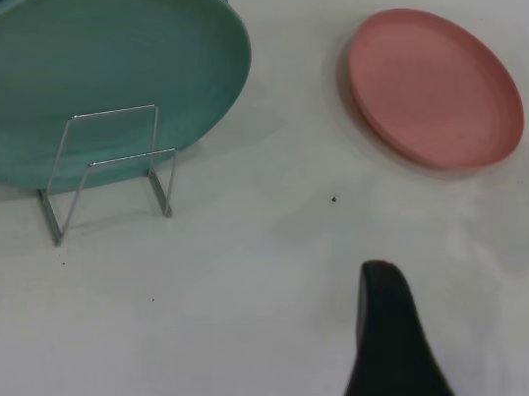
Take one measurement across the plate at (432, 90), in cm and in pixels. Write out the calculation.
Actual size ≈ 19.6 cm
Edge pixels: (354, 38), (516, 146)
Size in the image = √((516 − 354)² + (146 − 38)²) = 195 px
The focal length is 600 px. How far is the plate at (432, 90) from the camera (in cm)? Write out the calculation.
Distance from the camera = focal length × actual size ÷ size in the image = 600 × 19.6 ÷ 195 = 60.3 cm
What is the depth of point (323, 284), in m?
0.482
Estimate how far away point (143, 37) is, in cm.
38.1
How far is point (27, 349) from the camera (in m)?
0.392
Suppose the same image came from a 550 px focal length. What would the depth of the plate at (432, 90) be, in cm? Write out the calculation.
Distance from the camera = focal length × actual size ÷ size in the image = 550 × 19.6 ÷ 195 = 55.3 cm
